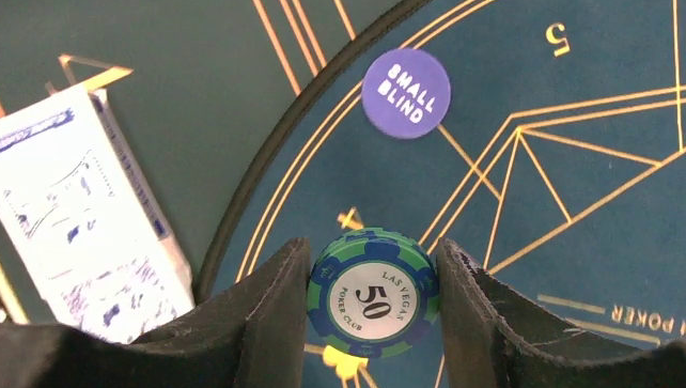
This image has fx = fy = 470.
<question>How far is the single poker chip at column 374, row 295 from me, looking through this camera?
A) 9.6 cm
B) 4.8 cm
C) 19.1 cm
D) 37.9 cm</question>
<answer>A)</answer>
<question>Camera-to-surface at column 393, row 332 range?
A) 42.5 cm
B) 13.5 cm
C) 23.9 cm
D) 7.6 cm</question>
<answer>D)</answer>
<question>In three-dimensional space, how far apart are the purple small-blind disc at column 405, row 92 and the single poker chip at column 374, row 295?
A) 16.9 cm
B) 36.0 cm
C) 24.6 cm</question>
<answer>A)</answer>
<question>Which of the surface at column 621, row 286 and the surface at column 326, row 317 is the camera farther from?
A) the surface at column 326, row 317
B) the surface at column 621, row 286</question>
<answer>B)</answer>
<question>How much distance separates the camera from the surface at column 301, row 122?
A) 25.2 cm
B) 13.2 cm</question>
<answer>A)</answer>
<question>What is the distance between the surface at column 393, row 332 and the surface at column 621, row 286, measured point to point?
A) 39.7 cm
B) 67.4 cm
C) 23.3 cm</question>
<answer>C)</answer>
